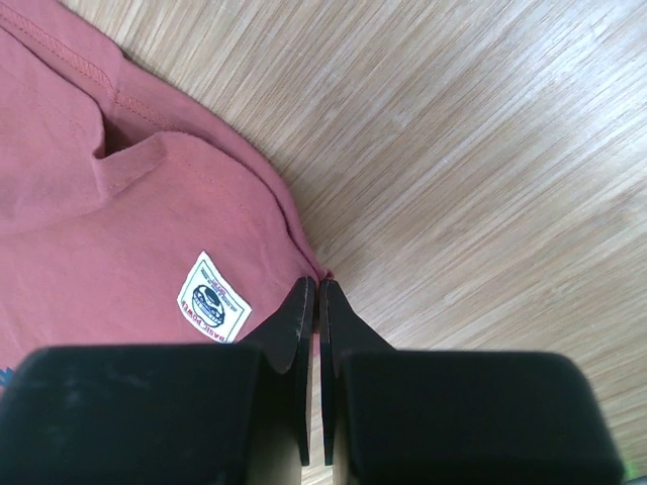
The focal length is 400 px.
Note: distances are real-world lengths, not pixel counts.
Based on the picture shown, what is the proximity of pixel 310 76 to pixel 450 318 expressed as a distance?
116 mm

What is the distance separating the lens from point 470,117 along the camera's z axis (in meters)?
0.139

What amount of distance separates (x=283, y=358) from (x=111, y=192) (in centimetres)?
15.5

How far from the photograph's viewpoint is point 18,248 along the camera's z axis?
0.785ft

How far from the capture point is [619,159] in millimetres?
131

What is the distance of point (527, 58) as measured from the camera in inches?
5.00

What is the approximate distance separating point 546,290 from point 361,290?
0.075 metres

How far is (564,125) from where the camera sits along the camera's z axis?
0.431 feet

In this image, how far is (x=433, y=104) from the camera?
14.1cm

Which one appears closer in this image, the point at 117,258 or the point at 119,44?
the point at 119,44

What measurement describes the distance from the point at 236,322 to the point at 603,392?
0.168 metres

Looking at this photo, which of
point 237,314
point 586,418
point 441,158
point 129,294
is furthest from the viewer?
point 129,294

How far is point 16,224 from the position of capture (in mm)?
226

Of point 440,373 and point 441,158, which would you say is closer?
point 440,373

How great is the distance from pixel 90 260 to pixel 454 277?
0.196m

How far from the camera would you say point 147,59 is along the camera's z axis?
0.165m

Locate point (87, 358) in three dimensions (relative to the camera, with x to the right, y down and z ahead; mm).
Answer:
(-21, 10, 34)

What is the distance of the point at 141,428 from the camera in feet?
0.100

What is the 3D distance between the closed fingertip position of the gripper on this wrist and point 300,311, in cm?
4.2

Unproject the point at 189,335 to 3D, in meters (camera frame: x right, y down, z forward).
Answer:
(-0.075, 0.052, 0.220)

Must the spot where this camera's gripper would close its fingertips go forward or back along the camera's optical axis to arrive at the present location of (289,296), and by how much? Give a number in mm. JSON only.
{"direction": "back", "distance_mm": 26}

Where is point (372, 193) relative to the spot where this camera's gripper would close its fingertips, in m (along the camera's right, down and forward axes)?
(0.022, -0.038, 0.011)

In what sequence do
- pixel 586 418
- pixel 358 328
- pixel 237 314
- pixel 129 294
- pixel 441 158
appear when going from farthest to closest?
pixel 129 294 → pixel 237 314 → pixel 441 158 → pixel 358 328 → pixel 586 418

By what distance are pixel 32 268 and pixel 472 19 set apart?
0.889 ft

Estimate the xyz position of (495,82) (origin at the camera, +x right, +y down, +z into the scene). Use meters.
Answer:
(0.058, -0.054, 0.132)

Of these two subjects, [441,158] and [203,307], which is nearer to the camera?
[441,158]

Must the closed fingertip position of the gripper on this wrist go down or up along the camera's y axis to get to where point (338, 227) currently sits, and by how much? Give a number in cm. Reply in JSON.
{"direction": "up", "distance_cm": 2.4}
